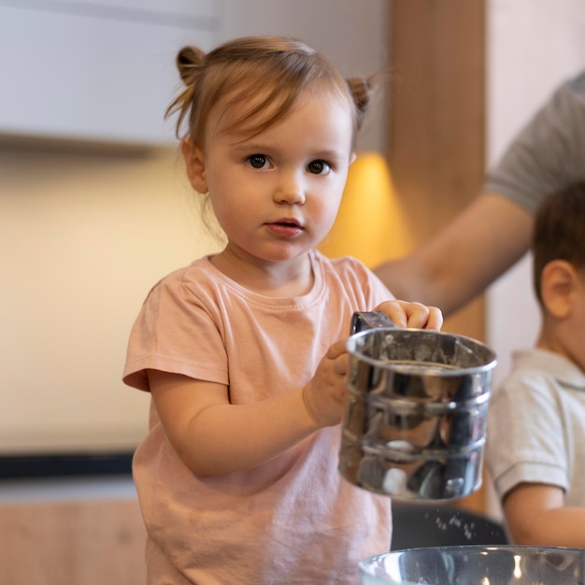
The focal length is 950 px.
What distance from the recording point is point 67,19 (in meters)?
1.91

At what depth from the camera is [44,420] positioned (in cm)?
224

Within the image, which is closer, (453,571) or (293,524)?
(453,571)

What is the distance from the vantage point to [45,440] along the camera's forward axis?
7.23 ft

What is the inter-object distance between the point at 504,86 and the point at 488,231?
606 mm

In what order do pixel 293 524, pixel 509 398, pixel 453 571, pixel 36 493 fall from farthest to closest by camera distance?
pixel 36 493 > pixel 509 398 > pixel 293 524 > pixel 453 571

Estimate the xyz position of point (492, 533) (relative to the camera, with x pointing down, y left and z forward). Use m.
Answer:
(0.24, -0.20, 0.96)

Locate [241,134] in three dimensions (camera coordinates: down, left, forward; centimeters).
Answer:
(-11, 4, 69)

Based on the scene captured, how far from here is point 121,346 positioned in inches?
90.7

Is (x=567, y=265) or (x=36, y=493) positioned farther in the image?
(x=36, y=493)

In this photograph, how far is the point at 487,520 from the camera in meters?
1.14

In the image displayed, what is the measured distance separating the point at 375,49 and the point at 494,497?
1.01 meters

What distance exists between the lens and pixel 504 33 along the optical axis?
6.22 ft

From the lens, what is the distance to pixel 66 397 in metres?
2.26

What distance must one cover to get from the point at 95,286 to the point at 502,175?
3.85 ft

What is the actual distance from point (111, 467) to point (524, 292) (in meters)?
0.92

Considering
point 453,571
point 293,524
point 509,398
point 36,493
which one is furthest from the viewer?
point 36,493

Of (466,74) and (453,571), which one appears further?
(466,74)

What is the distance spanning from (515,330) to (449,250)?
1.82 feet

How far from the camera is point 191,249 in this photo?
7.75ft

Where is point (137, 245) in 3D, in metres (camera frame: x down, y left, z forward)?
(-0.11, 0.38, 2.31)

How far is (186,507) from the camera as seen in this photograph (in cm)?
70

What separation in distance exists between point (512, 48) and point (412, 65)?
28 centimetres
